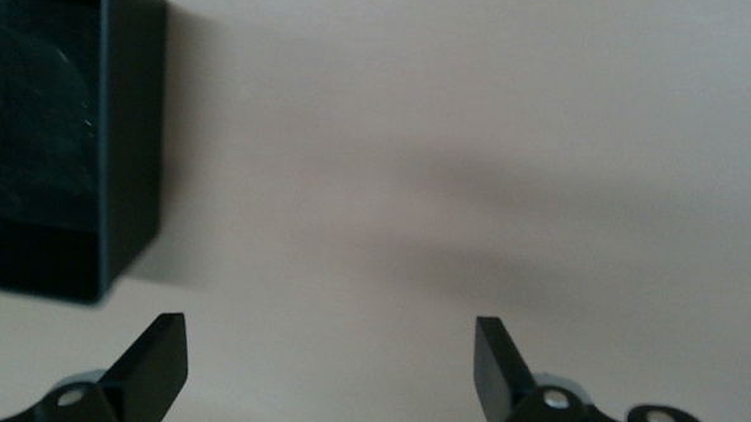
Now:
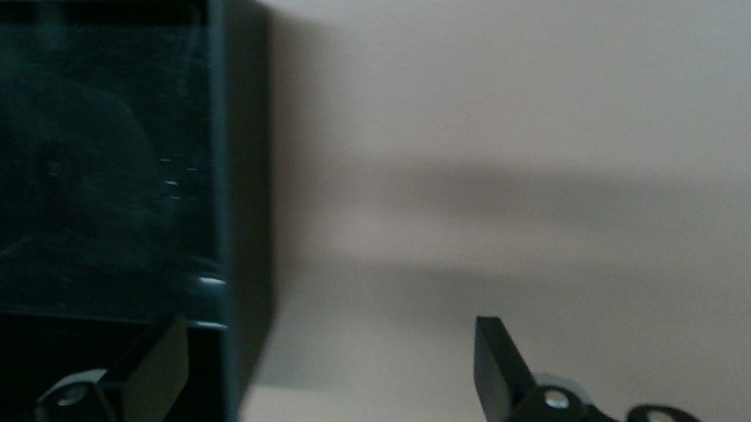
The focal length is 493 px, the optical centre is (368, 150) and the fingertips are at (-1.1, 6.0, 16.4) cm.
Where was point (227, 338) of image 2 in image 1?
[102, 240]
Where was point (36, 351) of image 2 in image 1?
out of view
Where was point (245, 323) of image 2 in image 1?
[118, 226]
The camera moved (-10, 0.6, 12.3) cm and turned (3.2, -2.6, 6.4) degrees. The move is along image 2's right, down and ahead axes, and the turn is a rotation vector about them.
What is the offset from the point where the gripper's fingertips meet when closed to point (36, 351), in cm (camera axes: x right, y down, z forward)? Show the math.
Same point in image 1: out of view, so can't triangulate
Depth ≈ 31.2 cm
Right of the camera ≈ -21.3 cm
Down from the camera ≈ 12.9 cm
From the fingertips = (right, down, depth) − fingertips = (-21.3, 12.9, 31.2) − (-1.1, 6.0, 16.4) = (-20.2, 6.9, 14.8) cm
Is that point where the fingertips would close? no
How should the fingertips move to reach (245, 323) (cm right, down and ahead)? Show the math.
Same point in image 1: (118, 226)
Lens distortion: small
With the camera's turn undone = (118, 226) rotated by (-3.2, 2.6, -6.4) degrees = (154, 279)
Shift in x = 154 − 245 = -91 px
Pixels from centre = 154 − 368 = -214 px
Depth = (focal length × move right − pixels from centre × move ahead) / shift = (493 × (-10) − (-214) × 12.3) / (-91) = (-4930 − (-2632.2)) / (-91) = -2297.8 / (-91) = 25.3 cm
Right of the camera ≈ -6.4 cm
Down from the camera ≈ 9.0 cm
From the fingertips = (right, down, depth) − fingertips = (-6.4, 9.0, 25.3) − (-1.1, 6.0, 16.4) = (-5.3, 3.0, 8.9) cm
Is that point where the fingertips would close? no
